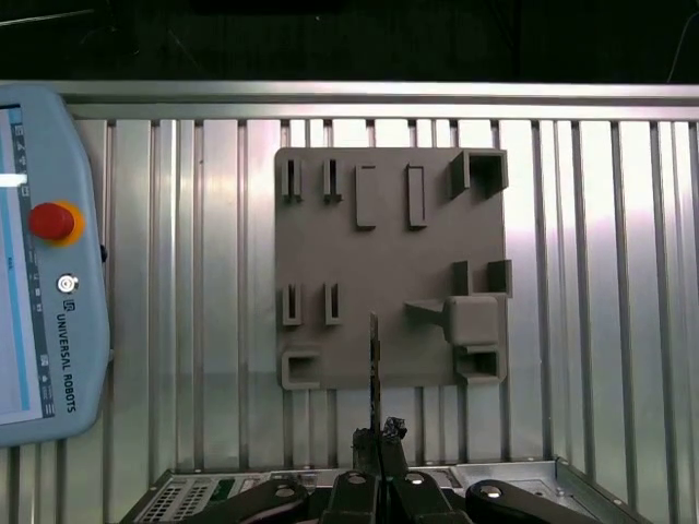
(1) Estimate the distance between the camera and the spot at 572,301.
Solution: The camera is separated from the spot at 572,301 by 40.0 centimeters.
(2) How far is the spot at 103,32 from the spot at 211,166?
Solution: Taking depth into account, the spot at 103,32 and the spot at 211,166 are 111.9 centimeters apart.
(3) In three-dimensional space, how far apart are the spot at 521,93 and the spot at 330,373?
Solution: The estimated distance from the spot at 330,373 to the spot at 521,93 is 31.8 centimeters.
(4) Check whether the distance from the camera to the spot at 607,123 is below 100 centimeters. Yes or no?
Solution: yes
(5) Not the pixel distance, the real one: how far is the spot at 607,123 from the spot at 596,367?
Solution: The 3D distance between the spot at 607,123 and the spot at 596,367 comes to 23.3 centimeters.
(6) the spot at 103,32 or the spot at 211,166 nearer to camera
Solution: Between the spot at 211,166 and the spot at 103,32, the nearer to the camera turns out to be the spot at 211,166.
